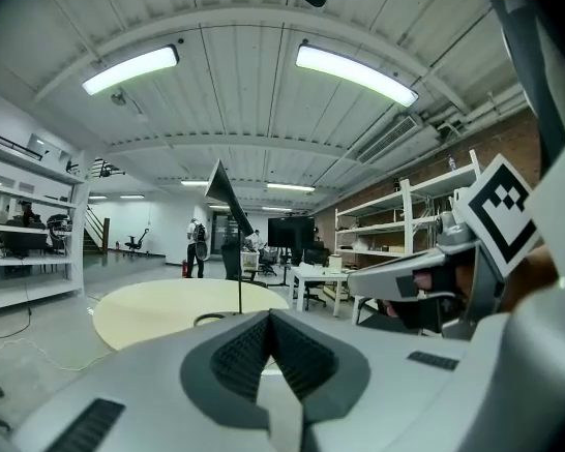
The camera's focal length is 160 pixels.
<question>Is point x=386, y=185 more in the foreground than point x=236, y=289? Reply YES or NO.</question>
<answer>NO</answer>
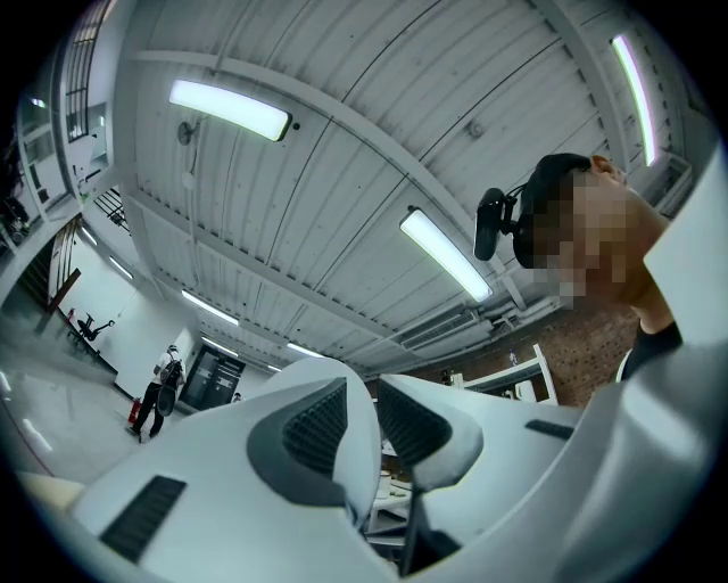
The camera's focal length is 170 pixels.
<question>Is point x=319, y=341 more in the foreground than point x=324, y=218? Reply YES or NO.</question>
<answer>NO</answer>
